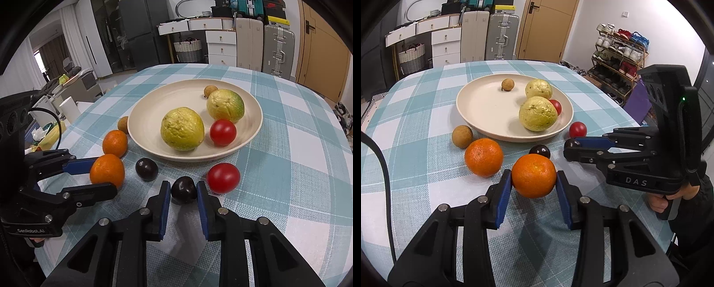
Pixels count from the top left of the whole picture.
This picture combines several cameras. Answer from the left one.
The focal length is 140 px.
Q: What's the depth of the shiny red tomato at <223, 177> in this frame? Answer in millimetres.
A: about 121 mm
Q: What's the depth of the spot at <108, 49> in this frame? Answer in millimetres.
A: about 1923 mm
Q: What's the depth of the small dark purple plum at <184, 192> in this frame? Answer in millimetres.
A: about 120 mm
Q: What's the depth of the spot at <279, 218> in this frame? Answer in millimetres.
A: about 105 mm
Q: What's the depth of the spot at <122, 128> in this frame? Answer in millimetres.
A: about 207 mm
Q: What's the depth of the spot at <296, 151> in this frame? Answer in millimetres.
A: about 151 mm
